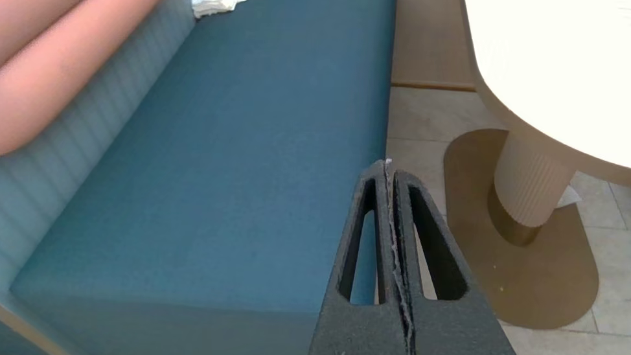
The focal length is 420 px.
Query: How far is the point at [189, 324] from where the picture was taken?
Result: 56.2 centimeters.
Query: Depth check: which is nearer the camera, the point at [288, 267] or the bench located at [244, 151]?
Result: The point at [288, 267].
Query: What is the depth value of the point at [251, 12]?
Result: 105.5 centimeters.
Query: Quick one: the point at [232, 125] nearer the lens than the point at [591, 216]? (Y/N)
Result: Y.
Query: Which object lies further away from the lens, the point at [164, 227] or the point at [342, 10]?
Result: The point at [342, 10].
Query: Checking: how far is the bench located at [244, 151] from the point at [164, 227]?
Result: 17.7 centimeters.
